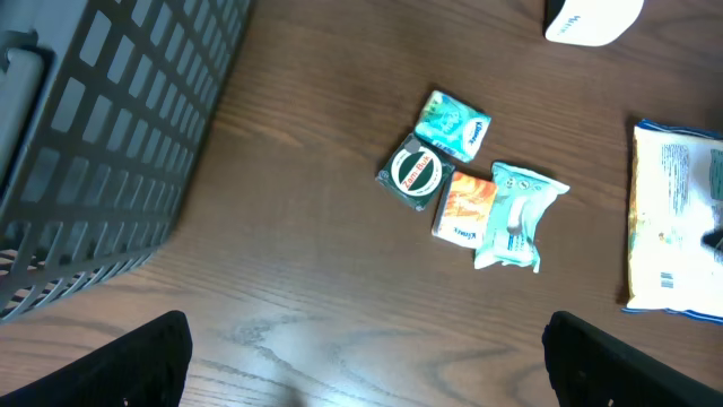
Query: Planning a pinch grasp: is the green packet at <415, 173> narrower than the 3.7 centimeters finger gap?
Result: No.
